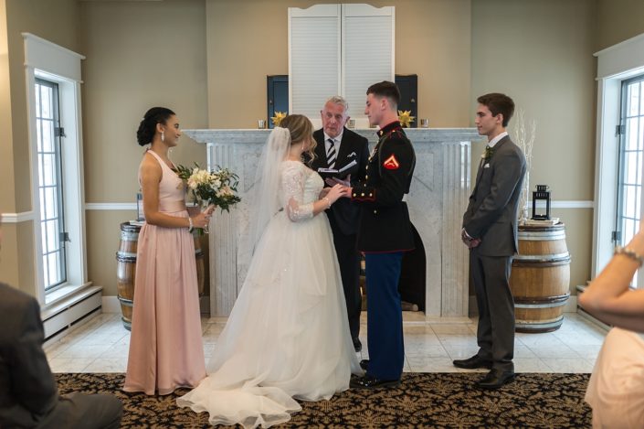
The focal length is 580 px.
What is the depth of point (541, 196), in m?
5.105
